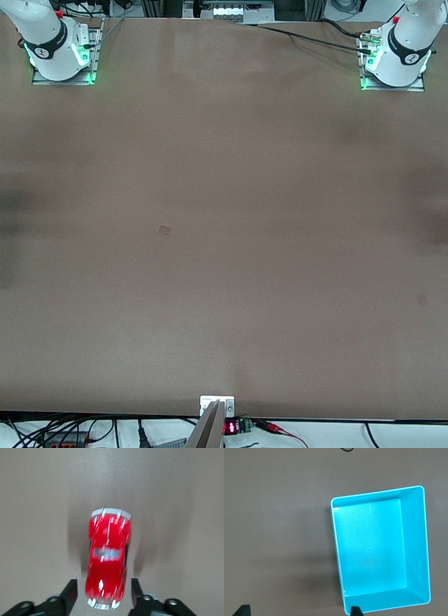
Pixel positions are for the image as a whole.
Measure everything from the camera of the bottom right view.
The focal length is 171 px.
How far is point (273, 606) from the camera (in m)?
0.567
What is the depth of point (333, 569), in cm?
55.3
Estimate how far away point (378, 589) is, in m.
0.561
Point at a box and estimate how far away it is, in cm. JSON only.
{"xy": [371, 553], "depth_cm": 54.7}
